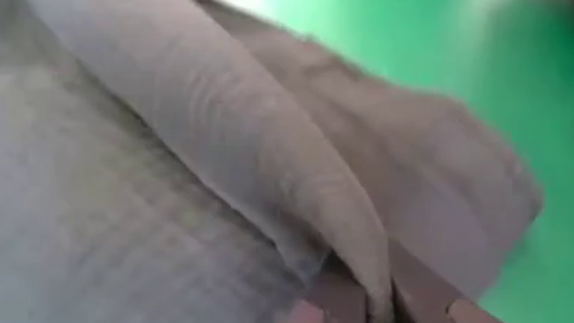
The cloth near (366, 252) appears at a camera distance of 3.4 in.
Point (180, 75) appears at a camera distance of 4.5 in.
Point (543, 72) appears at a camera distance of 10.4 in.
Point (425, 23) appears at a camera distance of 11.6 in.
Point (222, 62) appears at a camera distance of 4.5 in.
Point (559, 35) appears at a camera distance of 11.1 in.
